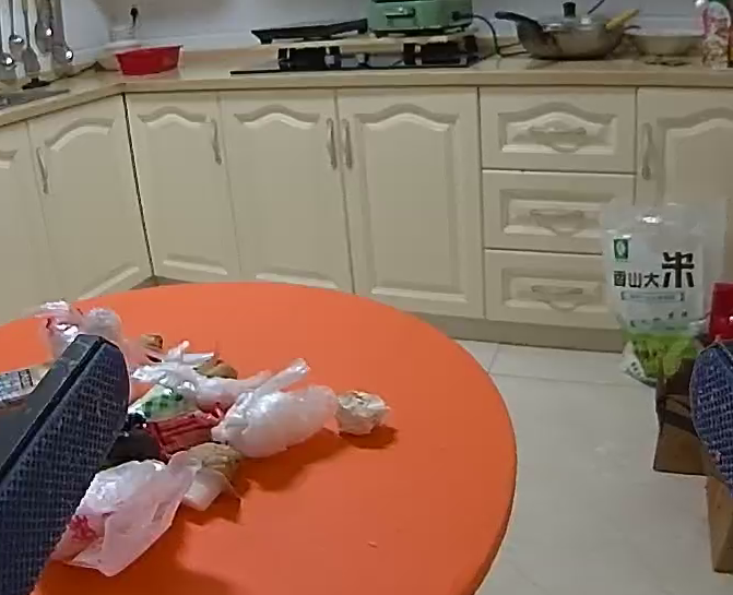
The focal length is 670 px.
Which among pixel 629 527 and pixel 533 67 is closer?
pixel 629 527

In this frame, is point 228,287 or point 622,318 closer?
point 228,287

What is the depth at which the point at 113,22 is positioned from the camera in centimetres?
272.0

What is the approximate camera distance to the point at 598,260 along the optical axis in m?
1.723

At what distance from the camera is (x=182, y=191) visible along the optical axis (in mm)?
2221

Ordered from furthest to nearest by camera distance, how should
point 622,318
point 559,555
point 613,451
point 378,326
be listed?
point 622,318 → point 613,451 → point 559,555 → point 378,326

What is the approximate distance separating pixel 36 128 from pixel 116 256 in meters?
0.570

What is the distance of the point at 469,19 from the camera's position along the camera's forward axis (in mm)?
1884

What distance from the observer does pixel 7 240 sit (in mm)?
1793

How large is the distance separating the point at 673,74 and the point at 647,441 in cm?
88.8

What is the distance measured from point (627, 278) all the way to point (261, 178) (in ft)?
3.721

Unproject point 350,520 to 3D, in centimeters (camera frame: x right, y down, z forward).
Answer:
(-1.1, 14.3, 41.5)

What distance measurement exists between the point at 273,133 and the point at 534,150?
0.790 metres

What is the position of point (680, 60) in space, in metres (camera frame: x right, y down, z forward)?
(0.849, -0.611, 1.589)

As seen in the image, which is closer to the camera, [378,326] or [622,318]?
[378,326]

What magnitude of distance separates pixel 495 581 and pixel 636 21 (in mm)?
1618

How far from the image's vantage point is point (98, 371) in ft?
0.368

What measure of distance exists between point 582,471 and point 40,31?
2.465 m

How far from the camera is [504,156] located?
5.628 ft

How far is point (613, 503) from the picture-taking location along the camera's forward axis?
1.328 m

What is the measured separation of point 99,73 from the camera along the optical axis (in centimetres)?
237.3

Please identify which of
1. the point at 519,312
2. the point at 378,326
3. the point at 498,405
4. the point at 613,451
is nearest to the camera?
the point at 498,405

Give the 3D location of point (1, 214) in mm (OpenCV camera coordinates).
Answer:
(-1067, -195, 1754)
